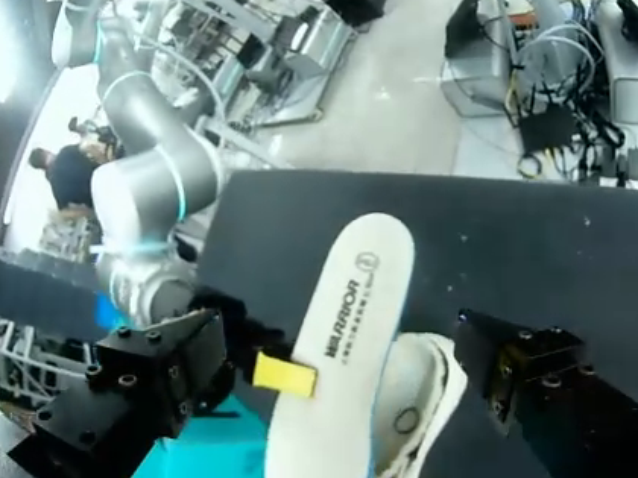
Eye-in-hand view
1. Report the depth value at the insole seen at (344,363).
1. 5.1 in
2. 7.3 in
2.
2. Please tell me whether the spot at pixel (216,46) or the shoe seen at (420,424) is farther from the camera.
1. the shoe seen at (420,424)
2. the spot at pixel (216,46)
2.
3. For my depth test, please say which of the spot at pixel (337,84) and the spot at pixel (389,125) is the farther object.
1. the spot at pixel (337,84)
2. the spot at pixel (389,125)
1.
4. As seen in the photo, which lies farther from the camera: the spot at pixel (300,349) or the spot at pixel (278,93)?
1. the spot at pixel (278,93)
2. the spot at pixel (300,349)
1.
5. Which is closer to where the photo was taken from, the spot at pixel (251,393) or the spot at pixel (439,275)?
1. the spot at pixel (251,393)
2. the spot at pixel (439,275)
2.
